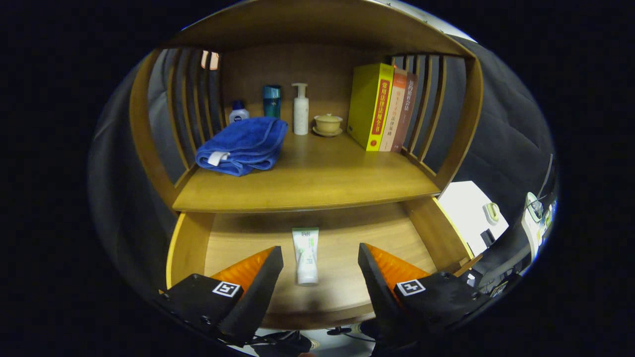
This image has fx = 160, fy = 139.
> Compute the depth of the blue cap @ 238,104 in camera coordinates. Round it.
42 cm.
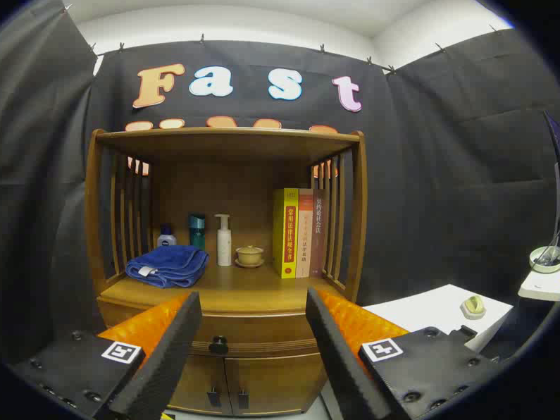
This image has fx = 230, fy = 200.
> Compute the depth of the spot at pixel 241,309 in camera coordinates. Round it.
46 cm.
